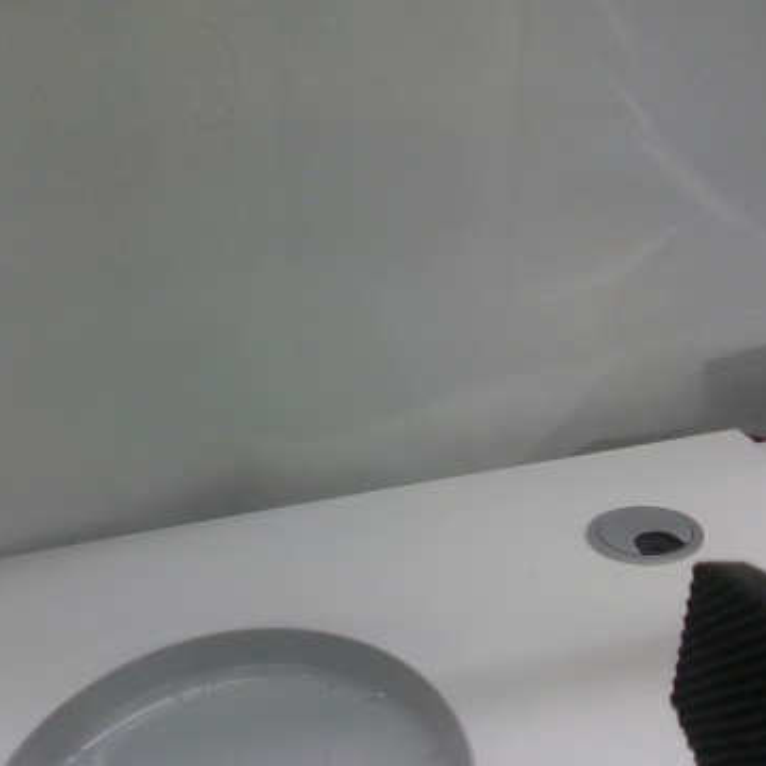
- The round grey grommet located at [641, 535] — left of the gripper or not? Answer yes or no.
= No
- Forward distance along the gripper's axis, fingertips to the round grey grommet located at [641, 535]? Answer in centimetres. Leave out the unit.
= 35.7
